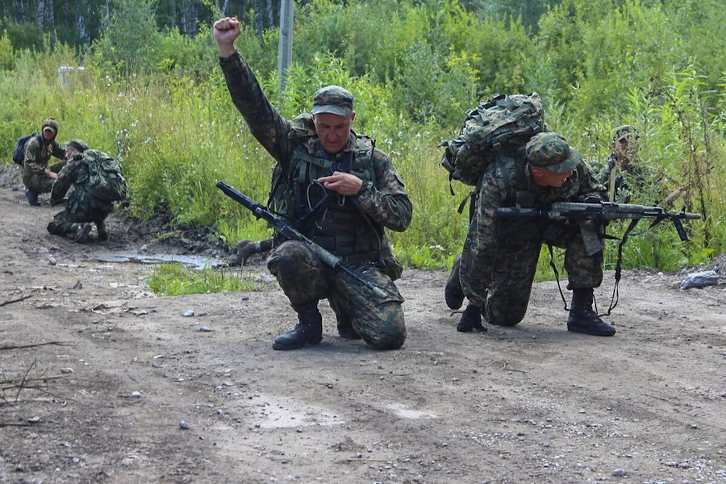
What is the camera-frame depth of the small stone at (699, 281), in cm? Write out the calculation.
Opposite edges: (680, 283), (718, 277)
Real size across the view ≈ 31.8 cm
Apparent size = sqrt((718 - 680)^2 + (283 - 277)^2) = 38 px
Focal length ≈ 1950 px
Distance = focal length * real size / apparent size = 1950 * 31.8 / 38 = 1631.8 cm
